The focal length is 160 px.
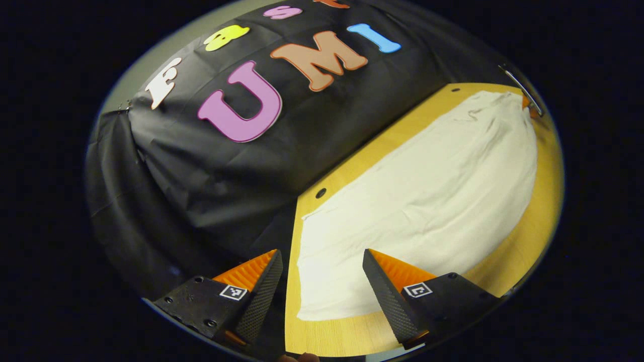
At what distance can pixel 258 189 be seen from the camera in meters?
0.647

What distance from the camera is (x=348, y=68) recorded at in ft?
1.536

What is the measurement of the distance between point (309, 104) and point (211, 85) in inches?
16.34

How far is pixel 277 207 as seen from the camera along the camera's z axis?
2.309 feet

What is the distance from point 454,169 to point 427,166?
0.233ft

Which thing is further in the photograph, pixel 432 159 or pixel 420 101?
pixel 420 101

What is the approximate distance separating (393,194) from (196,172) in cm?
70.6

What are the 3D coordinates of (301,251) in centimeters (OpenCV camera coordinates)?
(-5.3, 19.5, 38.4)

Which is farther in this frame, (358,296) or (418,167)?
(418,167)

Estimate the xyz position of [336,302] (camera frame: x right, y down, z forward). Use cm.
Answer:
(2.5, 21.6, 19.2)

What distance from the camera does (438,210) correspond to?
0.203 m

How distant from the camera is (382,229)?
26.9 centimetres

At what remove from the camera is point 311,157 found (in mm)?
633

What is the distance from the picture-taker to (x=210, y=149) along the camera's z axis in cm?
50.7

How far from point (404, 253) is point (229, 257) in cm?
79.2

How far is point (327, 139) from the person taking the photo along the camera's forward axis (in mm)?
606

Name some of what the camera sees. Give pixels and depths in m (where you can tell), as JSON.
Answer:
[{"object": "wooden table", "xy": [523, 241]}, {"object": "black cloth wall", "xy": [211, 166], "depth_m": 0.535}]

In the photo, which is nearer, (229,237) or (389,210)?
(389,210)
